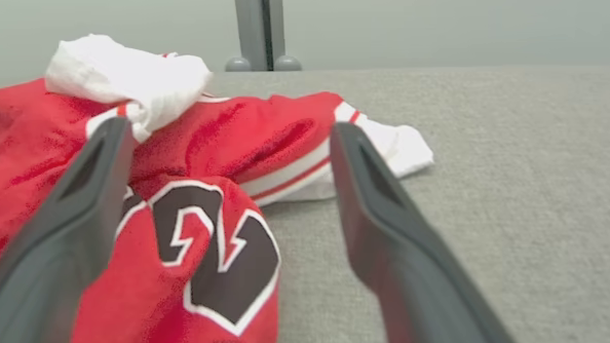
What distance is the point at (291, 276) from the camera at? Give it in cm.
22.5
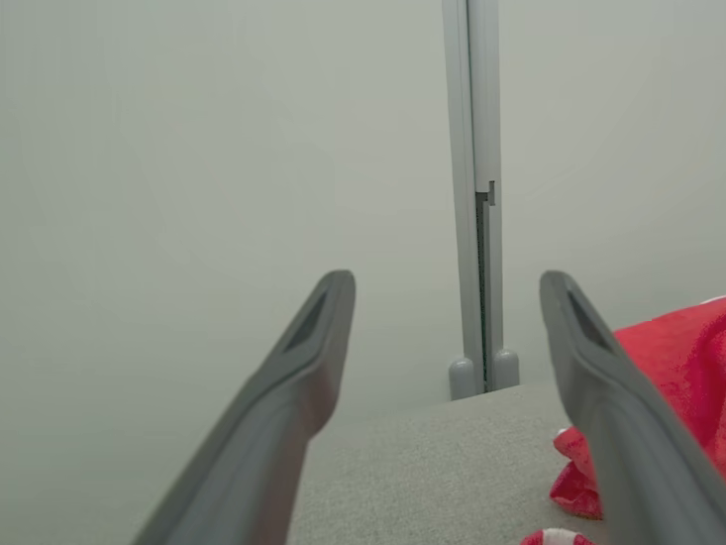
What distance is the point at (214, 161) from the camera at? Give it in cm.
58.4
